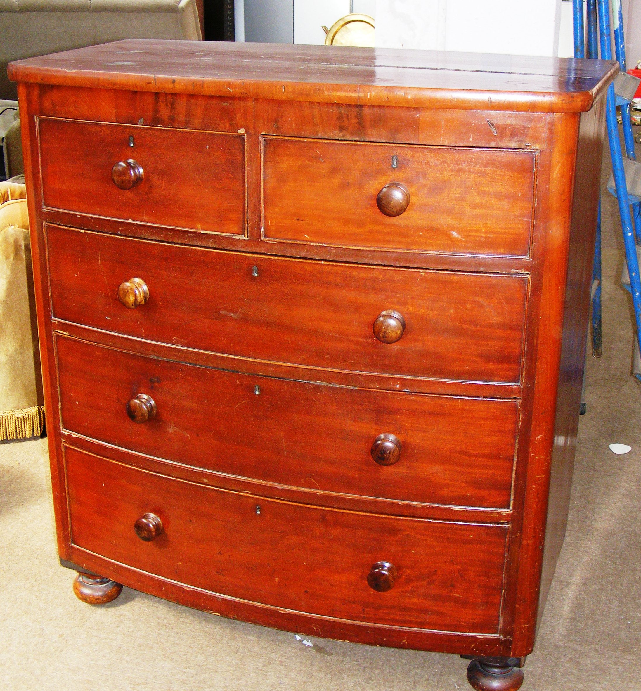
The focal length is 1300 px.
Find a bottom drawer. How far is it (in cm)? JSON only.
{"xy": [289, 551], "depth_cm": 257.1}
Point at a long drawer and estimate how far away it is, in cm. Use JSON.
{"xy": [295, 308], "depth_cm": 239.5}
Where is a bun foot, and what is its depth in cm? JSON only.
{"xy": [95, 589], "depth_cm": 289.4}
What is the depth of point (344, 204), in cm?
230.4
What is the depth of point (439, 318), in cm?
233.3
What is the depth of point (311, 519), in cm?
253.2
